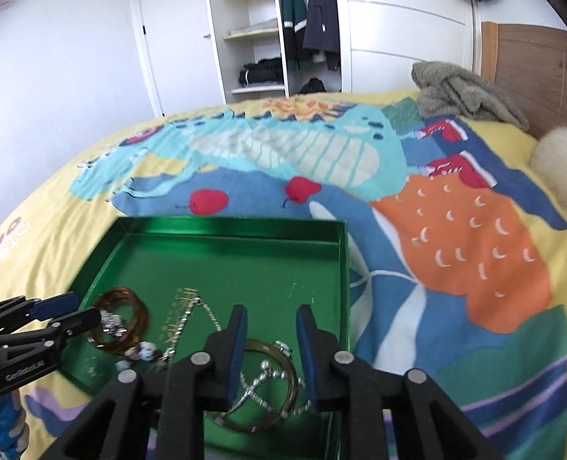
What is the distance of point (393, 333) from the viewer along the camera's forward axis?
0.165 meters

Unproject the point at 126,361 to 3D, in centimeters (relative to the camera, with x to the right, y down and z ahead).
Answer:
(-14.2, 11.7, 16.5)

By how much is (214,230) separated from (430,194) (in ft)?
0.946

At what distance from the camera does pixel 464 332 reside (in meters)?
0.148

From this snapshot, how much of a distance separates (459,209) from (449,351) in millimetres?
181

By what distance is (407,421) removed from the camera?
4.9 centimetres

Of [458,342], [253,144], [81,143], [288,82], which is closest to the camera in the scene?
[458,342]

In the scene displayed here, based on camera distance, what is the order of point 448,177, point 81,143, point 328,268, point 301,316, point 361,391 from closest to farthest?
point 361,391 → point 301,316 → point 328,268 → point 448,177 → point 81,143

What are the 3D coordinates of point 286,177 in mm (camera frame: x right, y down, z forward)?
(5, -76, 353)

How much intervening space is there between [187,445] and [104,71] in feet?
8.152

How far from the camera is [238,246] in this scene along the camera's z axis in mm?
271

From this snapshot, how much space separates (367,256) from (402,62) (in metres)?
1.272

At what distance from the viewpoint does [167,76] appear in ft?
5.920

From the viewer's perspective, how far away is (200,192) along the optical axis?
13.97 inches

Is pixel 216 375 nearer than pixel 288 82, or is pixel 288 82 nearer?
pixel 216 375

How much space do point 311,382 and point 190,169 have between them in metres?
0.436

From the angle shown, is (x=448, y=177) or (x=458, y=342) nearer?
(x=458, y=342)

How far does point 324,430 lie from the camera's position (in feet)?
0.424

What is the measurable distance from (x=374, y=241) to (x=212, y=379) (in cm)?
19.9

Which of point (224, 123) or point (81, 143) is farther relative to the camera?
point (81, 143)

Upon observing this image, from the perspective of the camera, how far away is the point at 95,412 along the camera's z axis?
0.040 metres

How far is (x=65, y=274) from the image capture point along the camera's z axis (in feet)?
0.834

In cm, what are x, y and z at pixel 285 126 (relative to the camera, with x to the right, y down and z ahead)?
(0.6, -25.3, 56.0)
